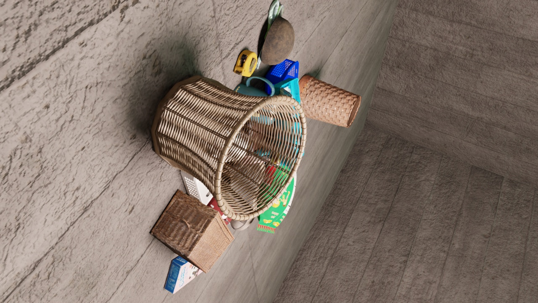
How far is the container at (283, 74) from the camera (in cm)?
109.1
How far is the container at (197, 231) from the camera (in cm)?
89.4
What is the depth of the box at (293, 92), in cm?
100.2
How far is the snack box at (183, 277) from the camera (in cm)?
104.1
